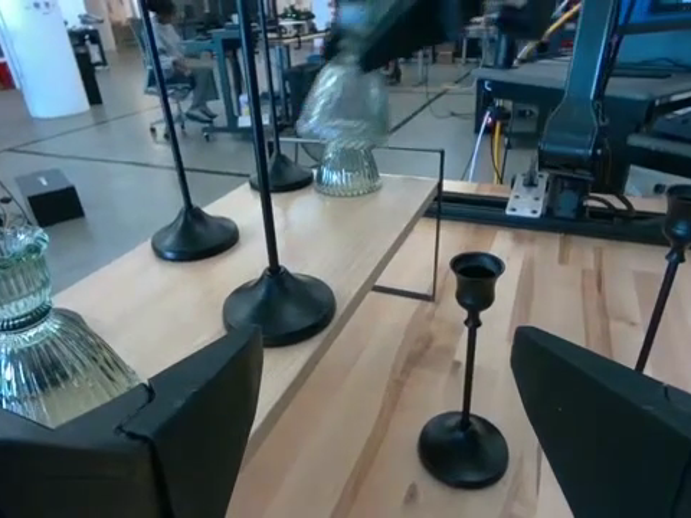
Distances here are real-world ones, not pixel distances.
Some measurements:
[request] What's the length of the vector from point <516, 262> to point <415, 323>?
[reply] About 19.1 cm
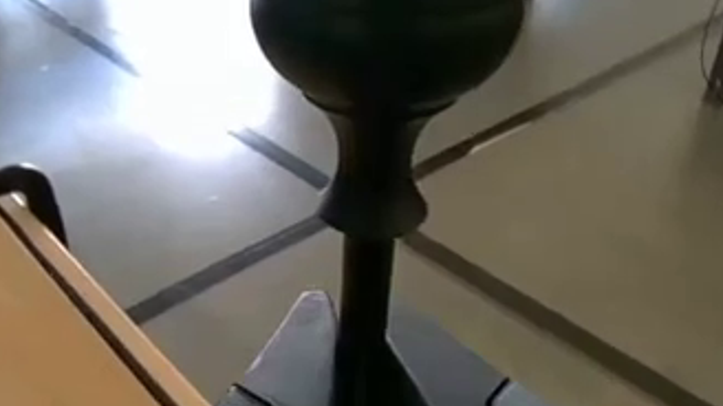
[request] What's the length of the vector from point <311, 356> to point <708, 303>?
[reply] About 194.2 cm
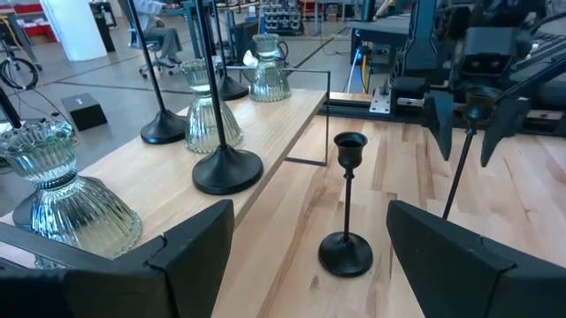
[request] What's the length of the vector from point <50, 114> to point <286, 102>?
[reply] About 351.8 cm
